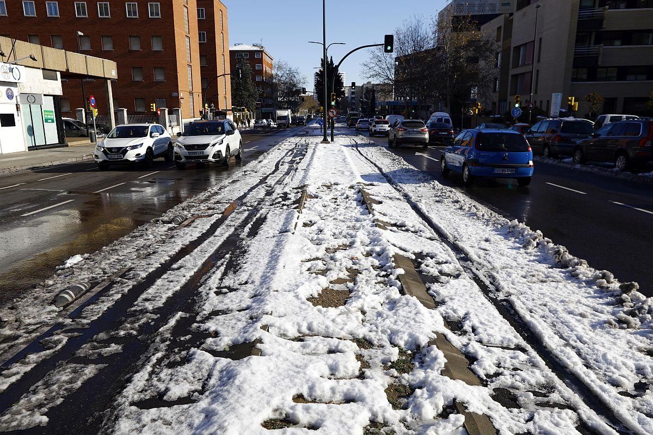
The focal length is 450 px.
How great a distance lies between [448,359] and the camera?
348cm

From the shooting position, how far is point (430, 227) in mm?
7996

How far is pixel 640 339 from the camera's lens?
3.89 m

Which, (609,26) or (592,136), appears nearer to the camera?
(592,136)

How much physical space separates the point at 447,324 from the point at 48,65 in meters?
32.0

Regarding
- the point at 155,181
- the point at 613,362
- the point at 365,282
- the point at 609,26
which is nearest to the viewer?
the point at 613,362

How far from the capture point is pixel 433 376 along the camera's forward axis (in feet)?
10.5

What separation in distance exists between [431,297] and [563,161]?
1772 centimetres

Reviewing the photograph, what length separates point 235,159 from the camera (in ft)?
67.5

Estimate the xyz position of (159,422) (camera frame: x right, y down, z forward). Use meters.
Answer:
(-1.03, 1.26, 2.79)

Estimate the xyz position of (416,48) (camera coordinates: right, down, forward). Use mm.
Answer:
(11716, -22052, 58906)

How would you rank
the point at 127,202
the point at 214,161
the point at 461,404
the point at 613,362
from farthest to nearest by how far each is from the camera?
the point at 214,161, the point at 127,202, the point at 613,362, the point at 461,404

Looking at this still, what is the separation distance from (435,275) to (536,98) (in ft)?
179

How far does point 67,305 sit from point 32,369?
1.28 m

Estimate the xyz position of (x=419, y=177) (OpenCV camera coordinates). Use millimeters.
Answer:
(2966, -1271, 14391)

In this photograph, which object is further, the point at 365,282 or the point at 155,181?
the point at 155,181

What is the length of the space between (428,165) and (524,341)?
1503cm

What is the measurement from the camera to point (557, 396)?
3098 mm

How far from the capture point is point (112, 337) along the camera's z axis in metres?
3.96

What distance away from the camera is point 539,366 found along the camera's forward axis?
346cm

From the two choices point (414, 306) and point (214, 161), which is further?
point (214, 161)

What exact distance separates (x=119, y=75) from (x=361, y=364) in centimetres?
5801

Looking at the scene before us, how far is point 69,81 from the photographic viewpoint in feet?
172
